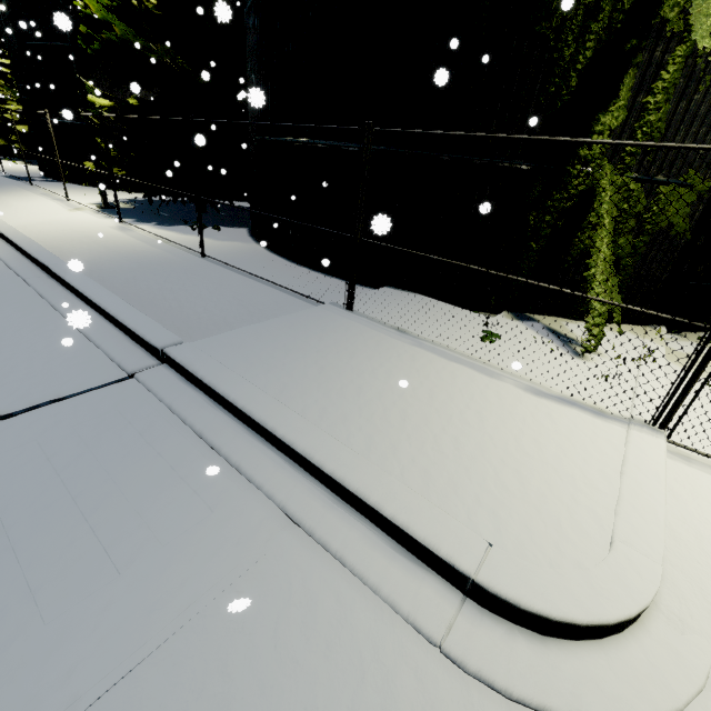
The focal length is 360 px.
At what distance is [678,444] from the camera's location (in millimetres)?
4180

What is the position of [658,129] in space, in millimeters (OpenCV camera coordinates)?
(5149, -3845, 6047)

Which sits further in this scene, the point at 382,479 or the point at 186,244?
the point at 186,244

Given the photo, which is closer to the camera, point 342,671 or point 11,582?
point 342,671

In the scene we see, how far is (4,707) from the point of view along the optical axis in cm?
183

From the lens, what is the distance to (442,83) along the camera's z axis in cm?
358

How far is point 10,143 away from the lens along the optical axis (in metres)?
27.4

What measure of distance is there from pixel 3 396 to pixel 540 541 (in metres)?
5.52

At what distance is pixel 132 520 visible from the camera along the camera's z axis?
9.17 ft

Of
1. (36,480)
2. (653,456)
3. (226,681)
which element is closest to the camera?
(226,681)

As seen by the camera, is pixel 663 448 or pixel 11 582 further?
pixel 663 448

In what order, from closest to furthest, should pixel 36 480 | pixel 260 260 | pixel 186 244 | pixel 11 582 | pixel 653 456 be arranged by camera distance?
pixel 11 582
pixel 36 480
pixel 653 456
pixel 260 260
pixel 186 244

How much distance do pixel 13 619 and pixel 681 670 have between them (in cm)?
416

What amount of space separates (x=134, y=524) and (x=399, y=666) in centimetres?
215

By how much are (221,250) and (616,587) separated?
10.7m

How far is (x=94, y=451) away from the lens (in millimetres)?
3367

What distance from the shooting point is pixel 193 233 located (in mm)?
11828

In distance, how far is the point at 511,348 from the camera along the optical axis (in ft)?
19.6

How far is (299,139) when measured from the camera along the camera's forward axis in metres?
8.60

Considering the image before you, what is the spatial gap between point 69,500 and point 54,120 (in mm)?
18086

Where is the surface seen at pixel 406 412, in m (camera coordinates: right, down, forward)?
(0.57, 0.65, 4.02)

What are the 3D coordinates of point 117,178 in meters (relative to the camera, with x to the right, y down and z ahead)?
(-9.52, -7.08, 14.20)

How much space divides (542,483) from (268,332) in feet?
13.3
